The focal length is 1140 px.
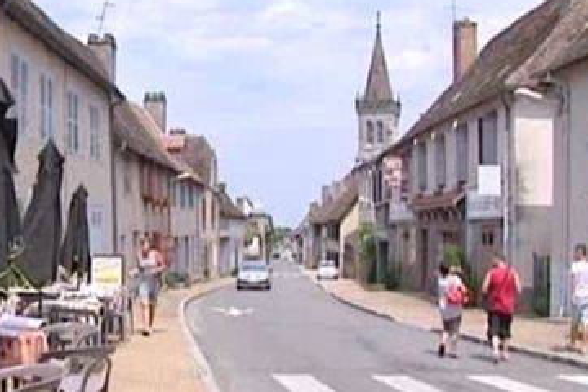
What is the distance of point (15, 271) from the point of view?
40.3 feet

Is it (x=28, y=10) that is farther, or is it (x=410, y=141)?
(x=410, y=141)

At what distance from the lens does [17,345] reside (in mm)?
9951

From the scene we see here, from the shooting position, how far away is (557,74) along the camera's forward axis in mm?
26962

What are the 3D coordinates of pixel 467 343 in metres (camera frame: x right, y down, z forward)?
(3.31, 2.82, 21.68)

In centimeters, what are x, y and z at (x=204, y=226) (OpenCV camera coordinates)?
(-558, 190, 7111)

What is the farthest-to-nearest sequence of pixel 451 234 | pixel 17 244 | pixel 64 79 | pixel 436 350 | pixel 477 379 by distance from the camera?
pixel 451 234, pixel 64 79, pixel 436 350, pixel 477 379, pixel 17 244

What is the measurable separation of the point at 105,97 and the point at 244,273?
22.9 meters

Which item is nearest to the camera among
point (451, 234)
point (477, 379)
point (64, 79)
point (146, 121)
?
point (477, 379)

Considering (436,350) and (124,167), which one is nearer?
(436,350)

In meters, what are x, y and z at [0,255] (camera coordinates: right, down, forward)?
(-2.32, 0.47, 8.92)

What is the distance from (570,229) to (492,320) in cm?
922

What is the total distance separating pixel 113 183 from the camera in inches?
1380

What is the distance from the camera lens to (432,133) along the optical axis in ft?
132

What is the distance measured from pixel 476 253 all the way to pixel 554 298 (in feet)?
21.6

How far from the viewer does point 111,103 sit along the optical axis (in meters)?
34.0

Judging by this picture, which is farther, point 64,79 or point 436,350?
point 64,79

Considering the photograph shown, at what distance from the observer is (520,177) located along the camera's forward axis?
30430 millimetres

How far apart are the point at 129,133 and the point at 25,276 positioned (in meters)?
30.1

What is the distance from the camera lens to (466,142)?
35.4m

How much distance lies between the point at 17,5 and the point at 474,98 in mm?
16603

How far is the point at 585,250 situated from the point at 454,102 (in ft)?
60.5

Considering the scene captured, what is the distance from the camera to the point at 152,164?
4514cm
